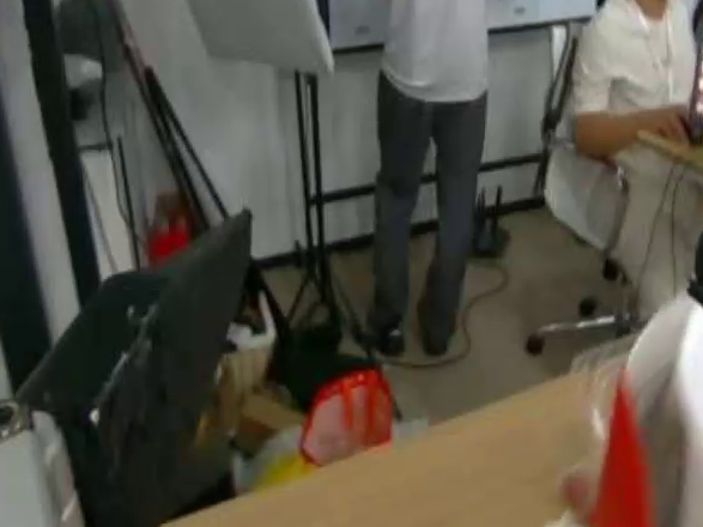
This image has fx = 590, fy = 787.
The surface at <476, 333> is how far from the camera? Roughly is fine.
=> From where the picture was taken, the surface at <476, 333> is about 2.4m away.
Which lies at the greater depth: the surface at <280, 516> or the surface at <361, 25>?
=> In terms of distance to the camera, between the surface at <280, 516> and the surface at <361, 25> the larger belongs to the surface at <361, 25>.
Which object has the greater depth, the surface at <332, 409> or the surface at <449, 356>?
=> From the camera's viewpoint, the farther of the surface at <332, 409> and the surface at <449, 356> is the surface at <449, 356>.
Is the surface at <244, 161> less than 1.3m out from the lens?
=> No.
